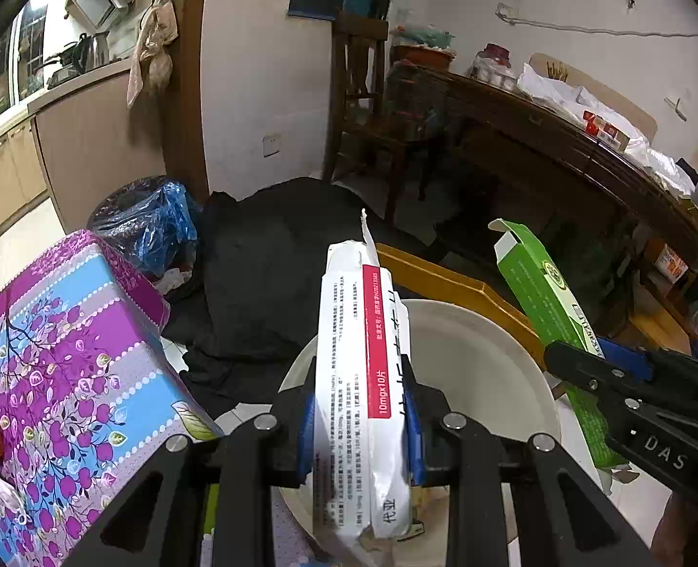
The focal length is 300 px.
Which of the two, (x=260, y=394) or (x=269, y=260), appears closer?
(x=260, y=394)

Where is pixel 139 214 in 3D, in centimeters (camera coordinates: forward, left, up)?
(70.0, 62.5, 21.0)

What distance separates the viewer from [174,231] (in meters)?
0.77

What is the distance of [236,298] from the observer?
30.13 inches

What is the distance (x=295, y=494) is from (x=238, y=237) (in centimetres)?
81.6

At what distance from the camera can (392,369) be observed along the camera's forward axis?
94mm

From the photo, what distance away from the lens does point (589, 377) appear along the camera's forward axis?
97mm

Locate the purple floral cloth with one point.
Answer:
(68,363)

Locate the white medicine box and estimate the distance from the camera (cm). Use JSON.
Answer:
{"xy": [359, 363], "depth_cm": 9.5}

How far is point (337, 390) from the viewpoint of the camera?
91mm

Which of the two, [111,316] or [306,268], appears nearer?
[111,316]

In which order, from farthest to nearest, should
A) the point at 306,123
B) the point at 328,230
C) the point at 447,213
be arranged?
the point at 447,213 > the point at 306,123 > the point at 328,230

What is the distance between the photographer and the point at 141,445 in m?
0.17

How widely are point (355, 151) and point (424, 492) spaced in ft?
5.10

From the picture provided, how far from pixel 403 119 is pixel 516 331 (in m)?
1.43

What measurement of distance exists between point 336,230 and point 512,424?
0.85 m

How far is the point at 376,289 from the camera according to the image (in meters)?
0.11

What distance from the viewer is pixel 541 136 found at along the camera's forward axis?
0.40 meters

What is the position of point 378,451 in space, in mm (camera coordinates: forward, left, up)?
(77, -8, -50)
